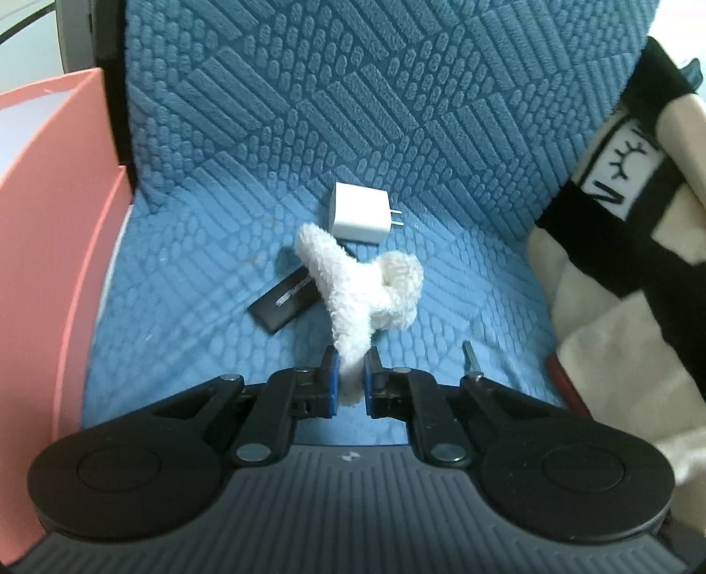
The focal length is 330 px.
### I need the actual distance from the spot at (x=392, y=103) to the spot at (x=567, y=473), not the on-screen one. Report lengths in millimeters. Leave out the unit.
216

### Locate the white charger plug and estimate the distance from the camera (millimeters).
(x=360, y=215), 234 millimetres

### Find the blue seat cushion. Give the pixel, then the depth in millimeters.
(x=185, y=309), 186 millimetres

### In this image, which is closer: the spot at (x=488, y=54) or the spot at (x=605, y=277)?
spot at (x=488, y=54)

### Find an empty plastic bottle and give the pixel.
Empty plastic bottle not visible.

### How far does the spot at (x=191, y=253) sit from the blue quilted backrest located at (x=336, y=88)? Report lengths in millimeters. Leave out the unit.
144

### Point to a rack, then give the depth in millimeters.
No rack visible.

